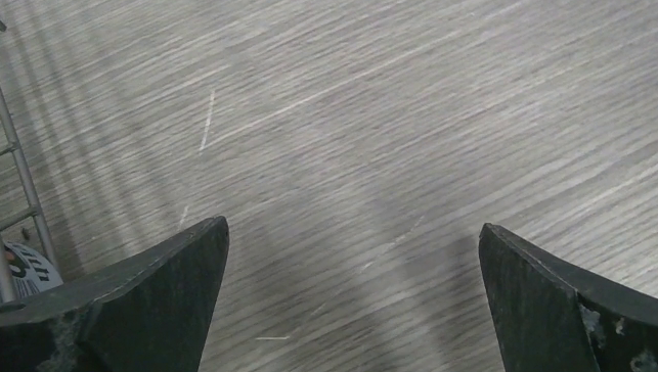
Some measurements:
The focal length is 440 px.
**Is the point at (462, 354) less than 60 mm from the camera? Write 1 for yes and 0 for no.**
0

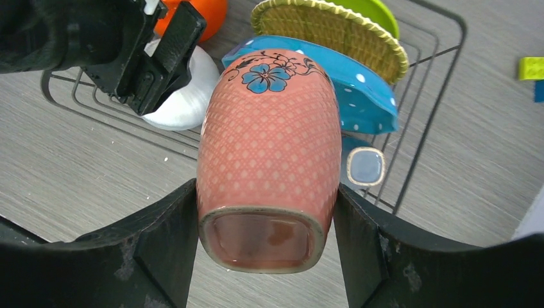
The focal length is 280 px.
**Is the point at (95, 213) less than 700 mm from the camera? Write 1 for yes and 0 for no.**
1

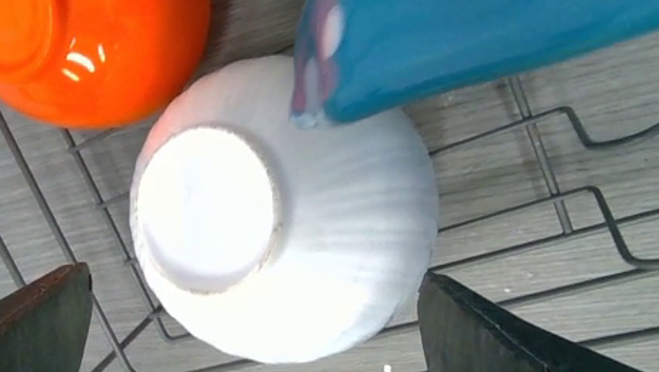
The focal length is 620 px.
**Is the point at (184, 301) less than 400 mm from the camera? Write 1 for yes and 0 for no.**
1

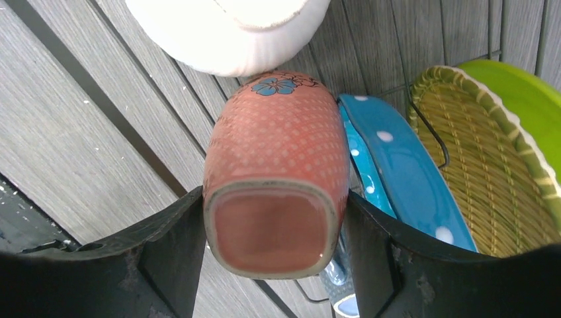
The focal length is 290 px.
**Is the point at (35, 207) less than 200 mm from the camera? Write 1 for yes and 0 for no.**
0

